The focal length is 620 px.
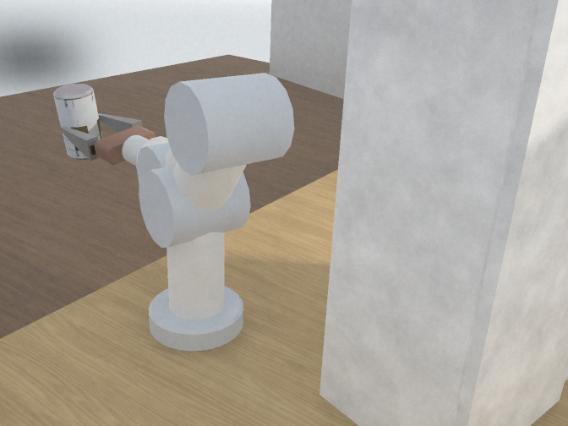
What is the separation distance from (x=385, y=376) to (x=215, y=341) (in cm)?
26.6

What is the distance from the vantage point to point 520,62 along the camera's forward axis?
18.41 inches

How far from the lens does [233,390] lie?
783 millimetres

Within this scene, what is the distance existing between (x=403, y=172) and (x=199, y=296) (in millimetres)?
374

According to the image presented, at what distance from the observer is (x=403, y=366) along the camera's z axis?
650mm

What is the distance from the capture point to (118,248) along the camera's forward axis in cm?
284.6

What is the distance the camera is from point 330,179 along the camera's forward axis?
144.5 cm

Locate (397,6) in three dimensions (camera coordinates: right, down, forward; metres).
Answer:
(0.100, -0.181, 0.544)

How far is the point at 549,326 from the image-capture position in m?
0.662

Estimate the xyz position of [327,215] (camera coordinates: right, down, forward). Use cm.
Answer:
(8.9, 0.4, 126.7)

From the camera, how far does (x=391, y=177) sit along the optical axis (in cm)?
59.8

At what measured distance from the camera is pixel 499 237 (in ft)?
1.724

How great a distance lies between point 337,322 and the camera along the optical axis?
71.8 cm

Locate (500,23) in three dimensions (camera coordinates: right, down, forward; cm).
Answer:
(16.6, -14.6, 47.2)

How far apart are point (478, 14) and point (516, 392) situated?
0.406 m
